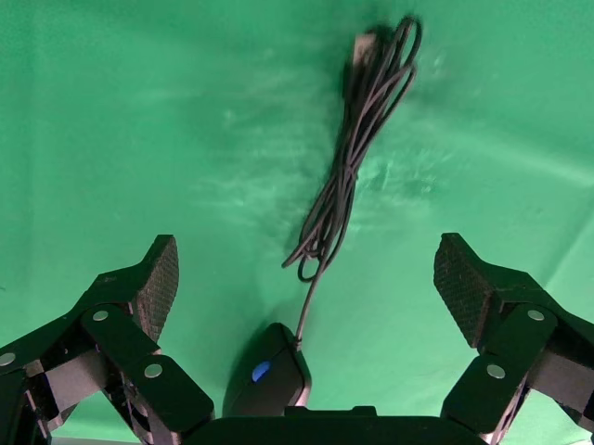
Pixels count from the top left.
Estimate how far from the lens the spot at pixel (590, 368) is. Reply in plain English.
The z-distance from the camera to the spot at pixel (590, 368) is 9.2 cm.
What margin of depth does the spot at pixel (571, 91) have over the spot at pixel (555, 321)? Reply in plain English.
The offset in depth of the spot at pixel (571, 91) relative to the spot at pixel (555, 321) is 11.1 cm.
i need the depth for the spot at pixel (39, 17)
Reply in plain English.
The camera depth at the spot at pixel (39, 17) is 16.2 cm.
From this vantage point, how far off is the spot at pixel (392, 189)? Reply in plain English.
In camera coordinates, the spot at pixel (392, 189) has a depth of 21.7 cm.
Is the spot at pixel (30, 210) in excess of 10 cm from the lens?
Yes
